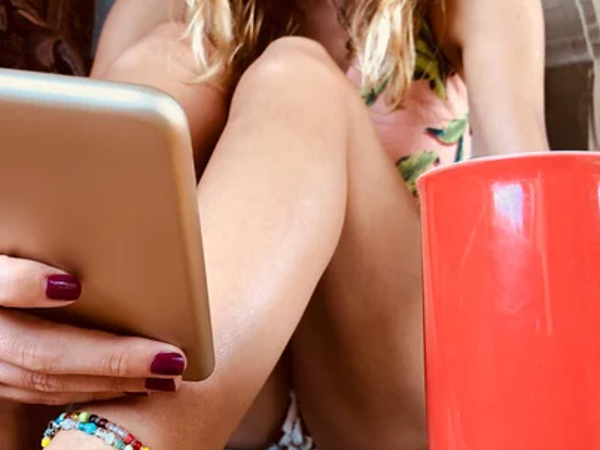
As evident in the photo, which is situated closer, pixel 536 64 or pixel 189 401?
pixel 189 401

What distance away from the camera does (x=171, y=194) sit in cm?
26

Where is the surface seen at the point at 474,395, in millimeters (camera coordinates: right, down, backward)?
(59, 58, -264)

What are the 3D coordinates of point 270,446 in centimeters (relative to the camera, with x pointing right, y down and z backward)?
(-3, 22, -76)

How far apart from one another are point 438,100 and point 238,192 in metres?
0.52

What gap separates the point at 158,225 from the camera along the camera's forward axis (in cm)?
27

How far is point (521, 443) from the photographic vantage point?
0.26 meters

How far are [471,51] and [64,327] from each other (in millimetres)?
599

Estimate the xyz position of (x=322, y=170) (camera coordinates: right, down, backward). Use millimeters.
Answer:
(13, -33, -468)

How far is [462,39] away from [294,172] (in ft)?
1.53

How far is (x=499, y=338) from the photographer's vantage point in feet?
0.85

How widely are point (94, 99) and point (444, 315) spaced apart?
0.46 ft

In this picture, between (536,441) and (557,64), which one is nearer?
(536,441)

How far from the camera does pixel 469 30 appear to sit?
2.72ft

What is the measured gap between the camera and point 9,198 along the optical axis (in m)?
0.29

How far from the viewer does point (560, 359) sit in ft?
0.83

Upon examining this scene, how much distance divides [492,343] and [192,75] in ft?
1.83

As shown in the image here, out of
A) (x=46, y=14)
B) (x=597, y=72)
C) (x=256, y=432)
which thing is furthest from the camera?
(x=597, y=72)

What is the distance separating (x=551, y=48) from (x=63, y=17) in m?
1.60

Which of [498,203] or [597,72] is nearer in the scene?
[498,203]

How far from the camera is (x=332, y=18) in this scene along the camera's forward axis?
2.98ft

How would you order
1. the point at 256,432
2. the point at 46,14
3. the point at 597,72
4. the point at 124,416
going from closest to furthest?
the point at 124,416 → the point at 256,432 → the point at 46,14 → the point at 597,72

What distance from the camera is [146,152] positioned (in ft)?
0.82
